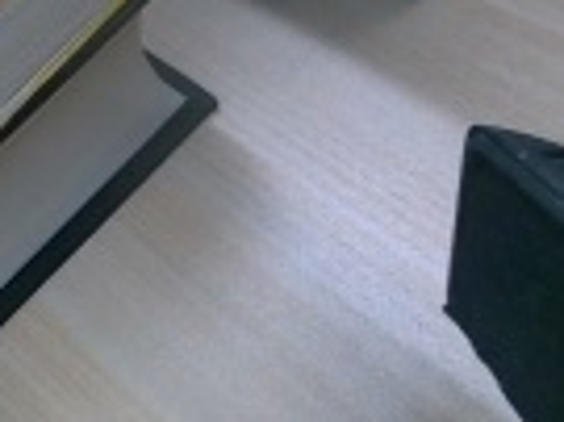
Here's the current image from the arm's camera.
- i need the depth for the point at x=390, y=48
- Close to 16.7cm.
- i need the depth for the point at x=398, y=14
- Close to 16.9cm.
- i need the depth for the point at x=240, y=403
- Close to 14.1cm.
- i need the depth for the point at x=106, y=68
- Close to 14.2cm.
